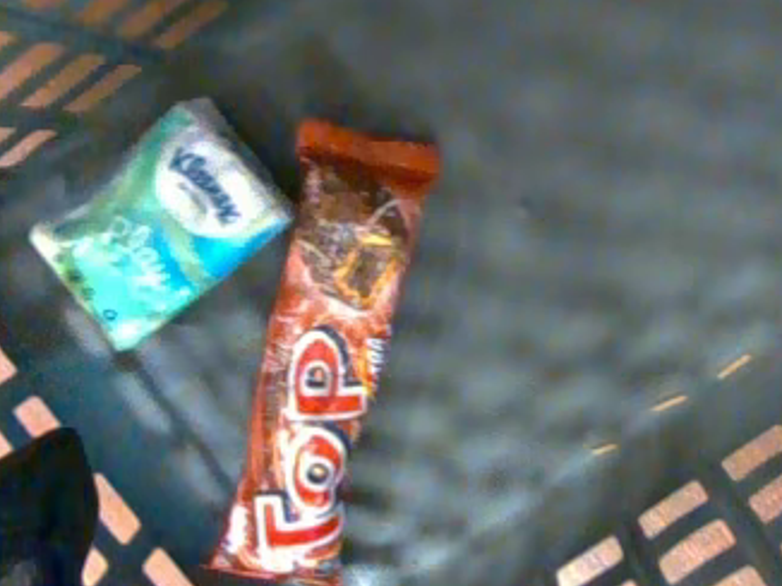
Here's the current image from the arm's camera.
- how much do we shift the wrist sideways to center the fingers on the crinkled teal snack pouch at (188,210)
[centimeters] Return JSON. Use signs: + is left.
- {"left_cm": 9.2}
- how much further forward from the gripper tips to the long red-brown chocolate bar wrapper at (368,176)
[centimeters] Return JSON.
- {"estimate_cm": 17.2}
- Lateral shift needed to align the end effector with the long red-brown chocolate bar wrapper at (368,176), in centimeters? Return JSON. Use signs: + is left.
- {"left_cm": 3.5}
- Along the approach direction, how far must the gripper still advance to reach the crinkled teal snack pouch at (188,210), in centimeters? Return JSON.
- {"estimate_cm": 15.4}
